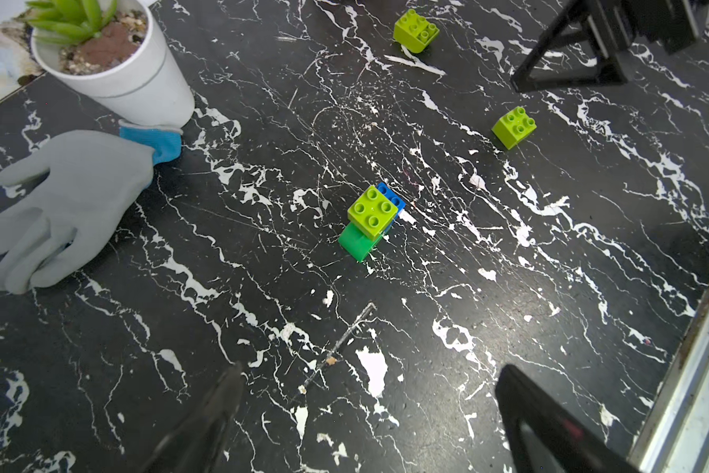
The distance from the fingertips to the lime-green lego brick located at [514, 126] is 30 centimetres.
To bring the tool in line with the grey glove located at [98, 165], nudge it left.
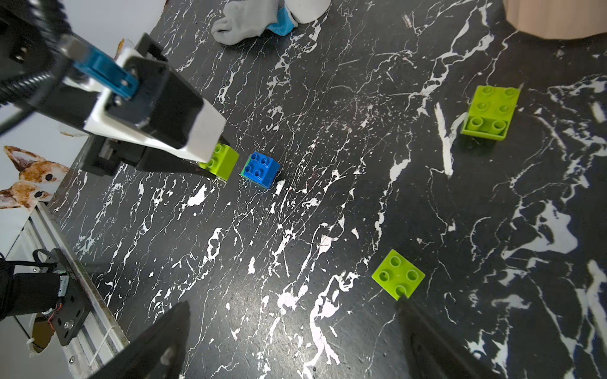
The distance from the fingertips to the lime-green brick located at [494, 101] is 25 centimetres.
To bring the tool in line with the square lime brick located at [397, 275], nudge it right.
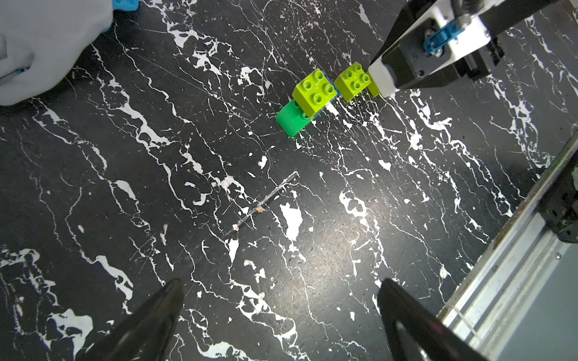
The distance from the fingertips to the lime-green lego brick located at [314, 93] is 17 centimetres.
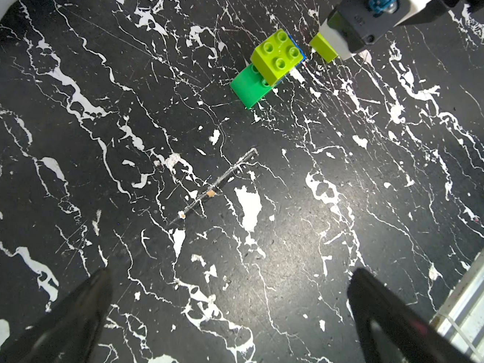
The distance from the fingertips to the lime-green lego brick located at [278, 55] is 17 centimetres.
